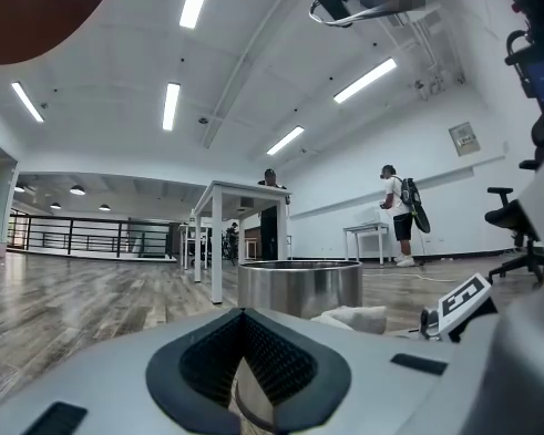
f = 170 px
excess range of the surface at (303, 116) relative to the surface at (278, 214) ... 8.4 feet
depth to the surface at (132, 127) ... 10.6 feet
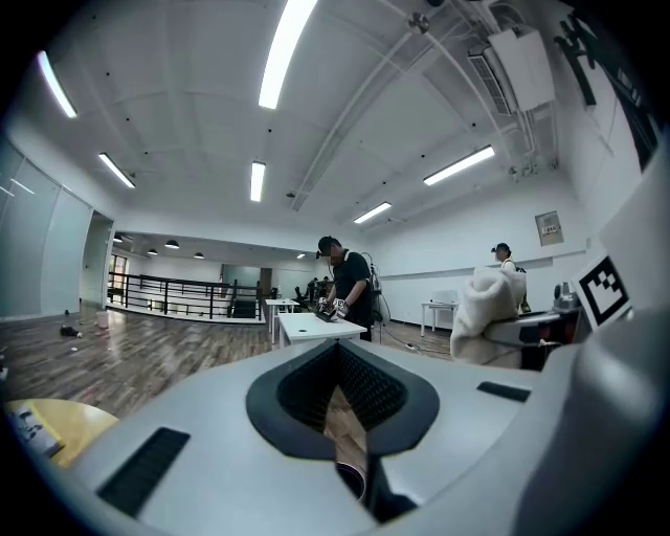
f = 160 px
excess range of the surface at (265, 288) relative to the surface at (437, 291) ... 7.3 feet
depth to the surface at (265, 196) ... 13.2 feet
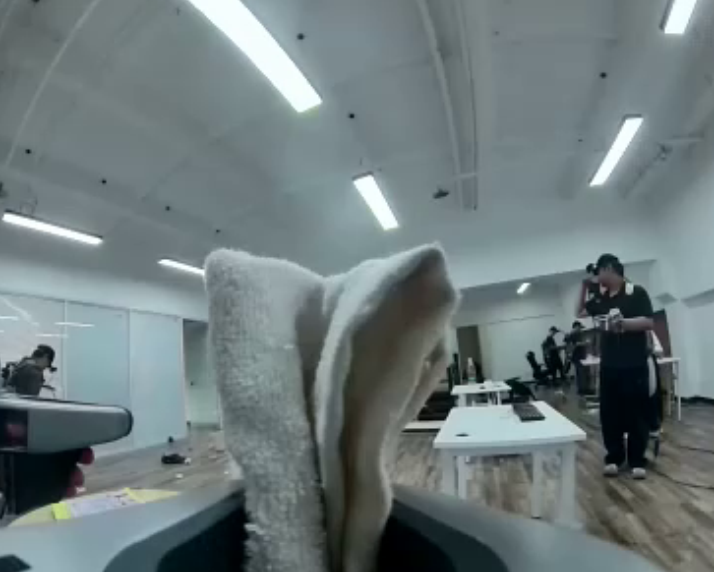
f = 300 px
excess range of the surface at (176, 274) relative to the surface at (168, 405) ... 2.6 feet
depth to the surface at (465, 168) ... 12.9 feet
